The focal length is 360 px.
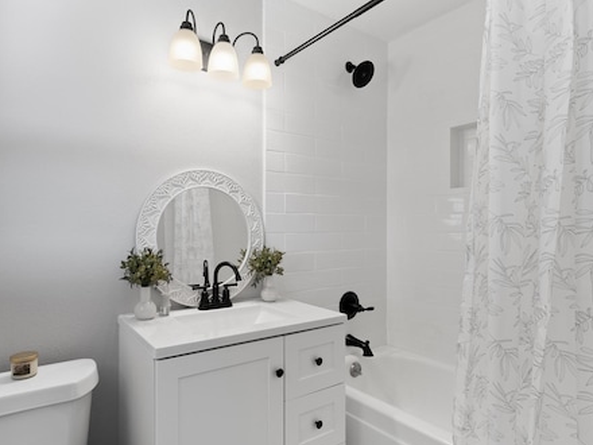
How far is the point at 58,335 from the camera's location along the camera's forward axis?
1289 mm

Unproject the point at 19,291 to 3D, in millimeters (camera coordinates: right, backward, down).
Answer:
(-999, -1214, 250)

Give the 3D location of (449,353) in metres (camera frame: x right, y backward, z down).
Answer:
(0.89, -2.22, 0.78)

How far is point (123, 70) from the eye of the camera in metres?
1.48

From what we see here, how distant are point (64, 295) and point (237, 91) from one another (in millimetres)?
1217

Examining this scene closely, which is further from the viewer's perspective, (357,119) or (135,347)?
(357,119)

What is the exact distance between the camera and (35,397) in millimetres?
994

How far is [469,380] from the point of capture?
34.9 inches

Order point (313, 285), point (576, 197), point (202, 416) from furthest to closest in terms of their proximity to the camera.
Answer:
point (313, 285), point (202, 416), point (576, 197)

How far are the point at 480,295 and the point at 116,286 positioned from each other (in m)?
1.29

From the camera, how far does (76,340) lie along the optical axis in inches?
52.2

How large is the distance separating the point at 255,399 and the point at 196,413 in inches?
8.6

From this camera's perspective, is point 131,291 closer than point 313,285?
Yes

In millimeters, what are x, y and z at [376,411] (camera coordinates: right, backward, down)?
(352, -1654, 855)

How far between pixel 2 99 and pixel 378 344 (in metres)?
2.39

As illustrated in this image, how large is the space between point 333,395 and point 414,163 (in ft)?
5.08

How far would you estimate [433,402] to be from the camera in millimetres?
2161

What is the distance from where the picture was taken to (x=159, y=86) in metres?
1.57

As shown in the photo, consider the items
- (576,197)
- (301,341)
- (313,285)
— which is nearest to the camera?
(576,197)

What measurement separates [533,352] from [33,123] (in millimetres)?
1655

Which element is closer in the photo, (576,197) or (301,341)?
(576,197)

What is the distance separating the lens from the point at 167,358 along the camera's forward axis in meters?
1.08

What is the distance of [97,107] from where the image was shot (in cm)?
141
